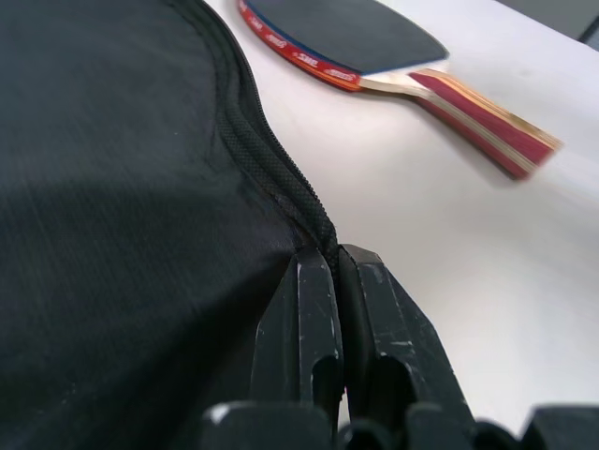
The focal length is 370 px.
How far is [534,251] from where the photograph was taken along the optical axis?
0.629 ft

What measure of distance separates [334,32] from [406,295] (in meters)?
0.24

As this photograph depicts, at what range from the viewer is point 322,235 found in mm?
106

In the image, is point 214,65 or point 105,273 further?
point 214,65

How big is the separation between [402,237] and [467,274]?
0.03 meters

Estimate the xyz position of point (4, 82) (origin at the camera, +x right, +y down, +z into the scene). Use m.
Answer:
(-0.107, -0.053, 0.131)

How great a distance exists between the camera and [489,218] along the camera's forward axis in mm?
198

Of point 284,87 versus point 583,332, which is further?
point 284,87

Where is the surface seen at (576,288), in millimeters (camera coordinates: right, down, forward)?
(140, 30, 184)

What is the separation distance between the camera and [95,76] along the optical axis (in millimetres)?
148

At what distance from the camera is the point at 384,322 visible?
0.214ft

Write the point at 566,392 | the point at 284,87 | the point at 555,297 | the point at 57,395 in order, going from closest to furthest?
the point at 57,395 → the point at 566,392 → the point at 555,297 → the point at 284,87

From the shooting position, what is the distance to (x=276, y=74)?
0.732ft

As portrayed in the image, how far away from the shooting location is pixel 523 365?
0.14m

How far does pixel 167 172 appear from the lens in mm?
117

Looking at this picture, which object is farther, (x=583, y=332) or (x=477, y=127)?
(x=477, y=127)

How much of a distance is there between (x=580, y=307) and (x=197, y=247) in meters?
0.18

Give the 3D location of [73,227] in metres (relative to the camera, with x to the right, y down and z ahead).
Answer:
(-0.059, 0.000, 0.095)

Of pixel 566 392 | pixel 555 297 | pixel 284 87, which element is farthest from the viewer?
pixel 284 87

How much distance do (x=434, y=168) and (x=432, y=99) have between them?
2.38 inches

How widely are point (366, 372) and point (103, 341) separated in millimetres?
60

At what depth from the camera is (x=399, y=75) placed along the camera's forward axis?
243 mm

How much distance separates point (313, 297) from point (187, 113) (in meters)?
0.11
